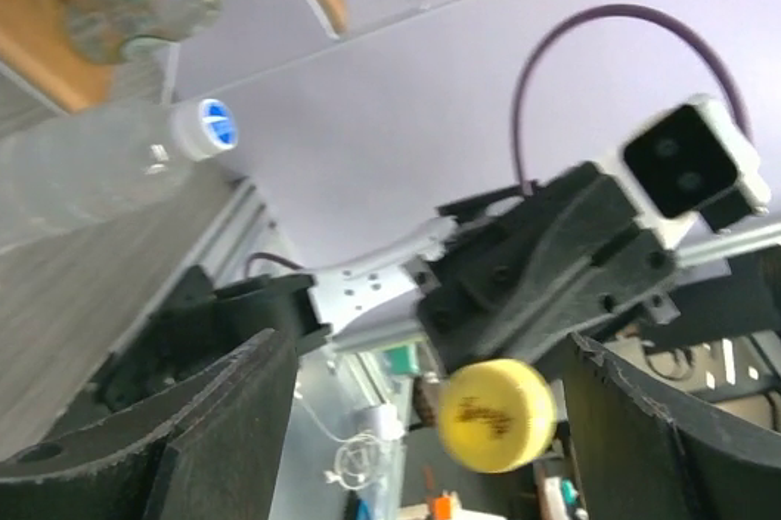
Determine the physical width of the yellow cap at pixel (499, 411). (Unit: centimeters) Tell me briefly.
To fit around the yellow cap at pixel (499, 411), the fingers should spread 3 cm.

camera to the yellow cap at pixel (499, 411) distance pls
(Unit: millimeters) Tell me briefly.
Measured from the camera, the yellow cap at pixel (499, 411) is 154 mm away.

